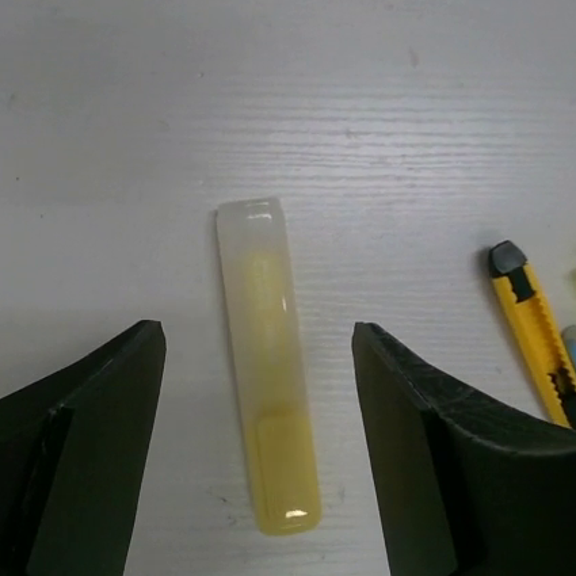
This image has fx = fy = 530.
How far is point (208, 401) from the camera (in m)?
0.19
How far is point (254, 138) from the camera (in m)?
0.19
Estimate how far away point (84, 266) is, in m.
0.18
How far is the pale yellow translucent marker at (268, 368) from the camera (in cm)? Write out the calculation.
Actual span: about 11.7 cm
Edge pixels: (247, 200), (290, 532)
Span in the image = sqrt((290 - 247)^2 + (532 - 200)^2) = 335 px
Depth = focal length * actual span / span in the image = 530 * 11.7 / 335 = 18.5 cm
